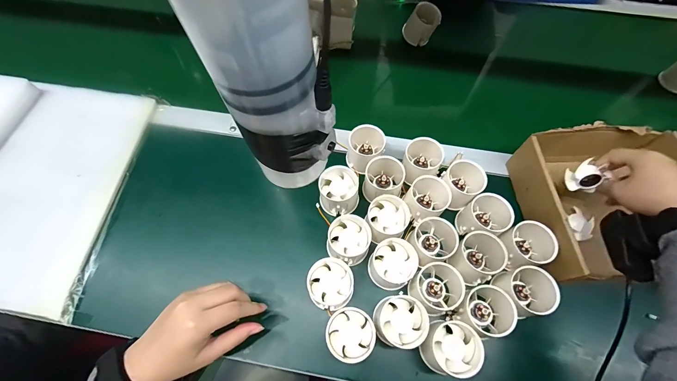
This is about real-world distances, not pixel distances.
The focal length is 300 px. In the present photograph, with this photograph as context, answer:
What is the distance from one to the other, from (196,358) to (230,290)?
0.064 meters

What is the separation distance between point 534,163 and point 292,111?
36.1 cm

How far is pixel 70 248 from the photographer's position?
0.391 m

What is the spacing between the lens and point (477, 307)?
34.2 cm

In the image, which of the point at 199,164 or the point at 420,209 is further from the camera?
the point at 199,164

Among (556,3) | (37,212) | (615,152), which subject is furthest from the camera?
(556,3)

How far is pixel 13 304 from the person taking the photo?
35.4cm

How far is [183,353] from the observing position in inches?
10.55

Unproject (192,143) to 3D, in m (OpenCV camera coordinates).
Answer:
(-0.218, -0.071, 0.445)

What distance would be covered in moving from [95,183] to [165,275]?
177mm

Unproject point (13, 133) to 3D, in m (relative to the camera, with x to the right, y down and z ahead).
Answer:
(-0.510, -0.089, 0.466)

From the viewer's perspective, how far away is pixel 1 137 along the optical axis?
0.459 metres

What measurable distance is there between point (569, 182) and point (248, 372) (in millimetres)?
553

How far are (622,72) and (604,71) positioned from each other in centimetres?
3.6

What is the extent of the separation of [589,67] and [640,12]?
130 millimetres

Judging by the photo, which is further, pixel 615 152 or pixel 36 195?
pixel 36 195

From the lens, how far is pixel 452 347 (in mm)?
316

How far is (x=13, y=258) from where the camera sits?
381mm

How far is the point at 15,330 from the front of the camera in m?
0.547

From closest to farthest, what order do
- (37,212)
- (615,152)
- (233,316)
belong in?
(233,316)
(615,152)
(37,212)

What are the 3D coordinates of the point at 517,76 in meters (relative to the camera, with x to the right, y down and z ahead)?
(0.482, -0.309, 0.803)

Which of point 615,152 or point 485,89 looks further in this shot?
point 485,89

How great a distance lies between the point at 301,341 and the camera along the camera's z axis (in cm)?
35.7
